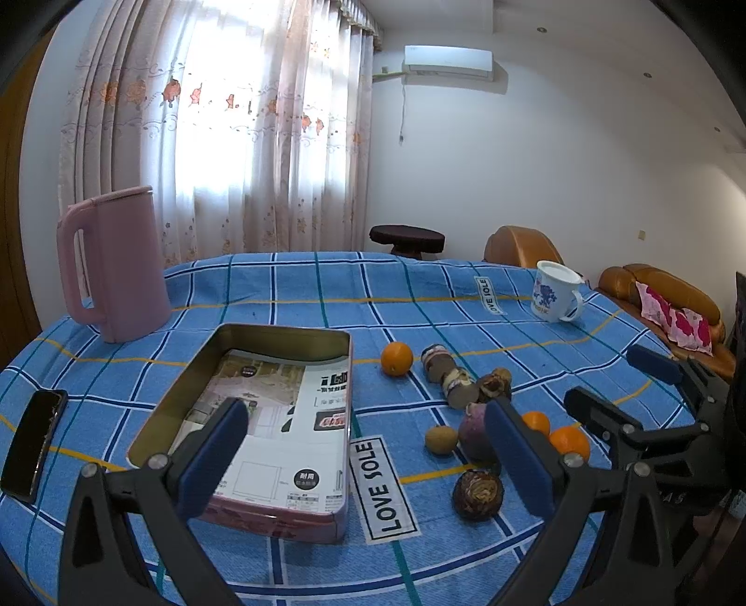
[request] Provide the 3D position vector of the white cup in the camera's frame, axes x right, y down, z forward, in cm.
[reply] [34.5, -5.7, 43.1]
